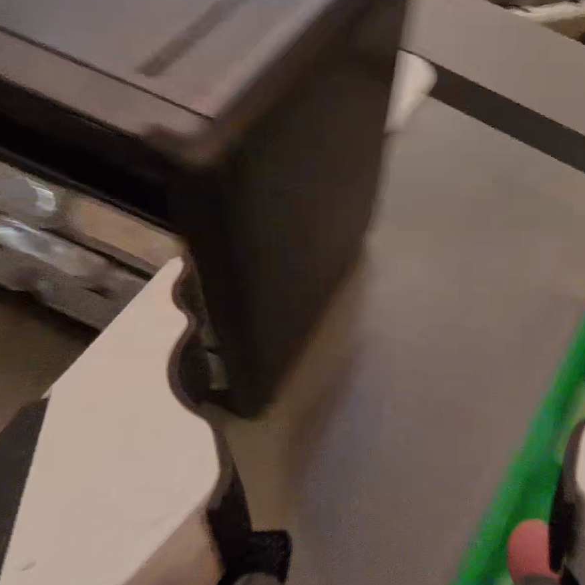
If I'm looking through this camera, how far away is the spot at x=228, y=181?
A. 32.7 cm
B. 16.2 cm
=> B. 16.2 cm
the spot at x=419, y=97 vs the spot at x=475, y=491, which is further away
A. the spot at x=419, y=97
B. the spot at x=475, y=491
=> A. the spot at x=419, y=97
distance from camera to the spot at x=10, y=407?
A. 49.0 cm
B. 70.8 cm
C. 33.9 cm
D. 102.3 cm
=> C. 33.9 cm
